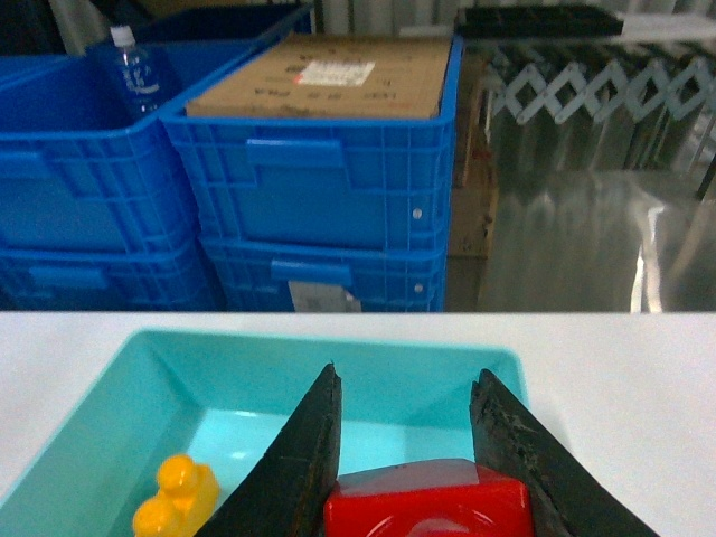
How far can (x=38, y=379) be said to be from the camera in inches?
18.89

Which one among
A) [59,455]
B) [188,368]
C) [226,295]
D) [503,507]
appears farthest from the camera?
[226,295]

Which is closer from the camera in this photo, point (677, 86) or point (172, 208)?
point (172, 208)

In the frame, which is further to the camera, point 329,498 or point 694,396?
point 694,396

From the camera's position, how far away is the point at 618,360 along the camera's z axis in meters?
0.459

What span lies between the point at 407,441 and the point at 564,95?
1.258m

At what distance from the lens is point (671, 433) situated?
15.59 inches

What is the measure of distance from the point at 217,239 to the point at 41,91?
1.384 ft

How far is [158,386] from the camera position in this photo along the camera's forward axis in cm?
39.6

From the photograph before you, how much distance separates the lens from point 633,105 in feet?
4.219

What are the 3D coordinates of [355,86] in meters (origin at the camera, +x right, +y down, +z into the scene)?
(-0.013, -0.252, 0.583)

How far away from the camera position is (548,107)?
129.8 centimetres

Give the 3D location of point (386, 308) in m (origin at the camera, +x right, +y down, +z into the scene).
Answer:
(0.028, 0.038, 0.595)

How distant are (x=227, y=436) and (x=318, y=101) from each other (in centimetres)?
39.3

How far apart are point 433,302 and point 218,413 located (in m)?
0.307

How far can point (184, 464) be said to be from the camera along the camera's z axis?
324 millimetres

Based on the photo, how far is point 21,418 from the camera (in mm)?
440
